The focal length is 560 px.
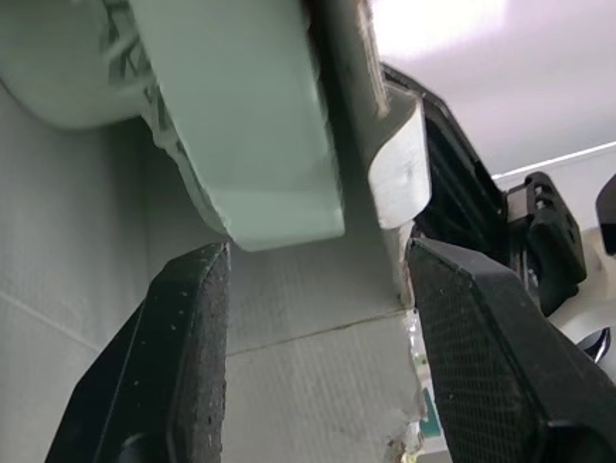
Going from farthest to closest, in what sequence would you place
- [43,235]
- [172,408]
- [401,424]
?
[401,424]
[43,235]
[172,408]

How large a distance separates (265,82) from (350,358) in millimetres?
94

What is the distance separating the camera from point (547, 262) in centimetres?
18.1

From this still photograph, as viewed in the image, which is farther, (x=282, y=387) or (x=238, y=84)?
(x=282, y=387)

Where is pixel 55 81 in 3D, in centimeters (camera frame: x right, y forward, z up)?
(-5.8, 12.6, 3.4)

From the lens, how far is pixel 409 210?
9.9 centimetres

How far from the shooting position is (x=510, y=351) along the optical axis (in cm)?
6.4

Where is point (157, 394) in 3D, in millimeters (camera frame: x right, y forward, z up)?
(-17, 62, -18)

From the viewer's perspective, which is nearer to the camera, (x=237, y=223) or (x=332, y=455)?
(x=237, y=223)

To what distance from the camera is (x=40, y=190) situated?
13.2 cm

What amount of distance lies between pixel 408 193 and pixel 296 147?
0.021 metres

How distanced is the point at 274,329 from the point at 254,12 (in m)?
0.099

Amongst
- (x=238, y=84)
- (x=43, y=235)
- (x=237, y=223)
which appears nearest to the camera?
(x=238, y=84)

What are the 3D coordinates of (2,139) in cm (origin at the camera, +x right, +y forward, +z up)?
(-6.8, 12.2, 2.1)

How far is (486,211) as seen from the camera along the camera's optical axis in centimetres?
18.5

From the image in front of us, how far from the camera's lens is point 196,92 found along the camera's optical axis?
0.268ft

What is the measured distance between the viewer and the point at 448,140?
180mm

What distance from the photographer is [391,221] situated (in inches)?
3.90

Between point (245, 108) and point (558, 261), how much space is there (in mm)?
134

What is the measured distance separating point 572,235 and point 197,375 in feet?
0.505

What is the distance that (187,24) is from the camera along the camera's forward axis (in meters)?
0.075

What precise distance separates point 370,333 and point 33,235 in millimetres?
89

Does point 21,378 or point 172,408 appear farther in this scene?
point 21,378
